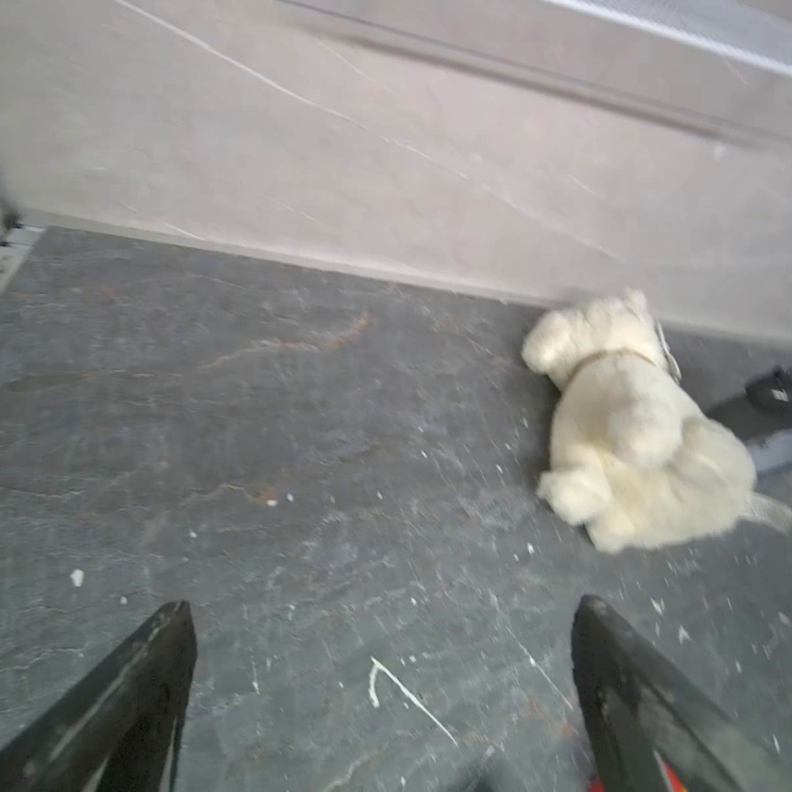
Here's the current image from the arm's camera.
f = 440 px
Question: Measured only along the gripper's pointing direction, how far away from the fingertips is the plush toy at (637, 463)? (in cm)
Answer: 19.8 cm ahead.

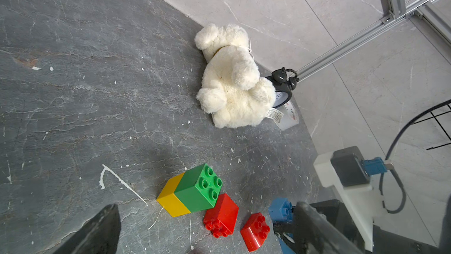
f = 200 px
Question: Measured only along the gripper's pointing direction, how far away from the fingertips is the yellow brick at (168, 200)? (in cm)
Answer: 10.2 cm ahead.

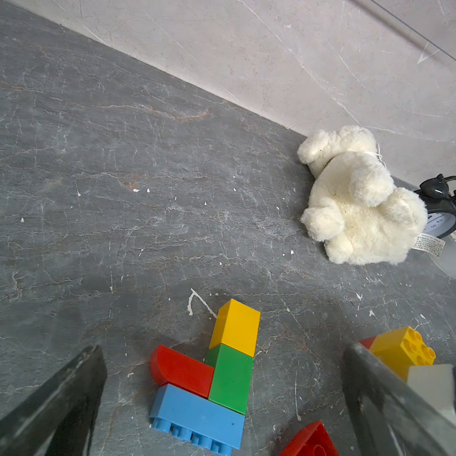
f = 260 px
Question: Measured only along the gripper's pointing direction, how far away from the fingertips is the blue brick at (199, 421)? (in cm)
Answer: 3.6 cm ahead.

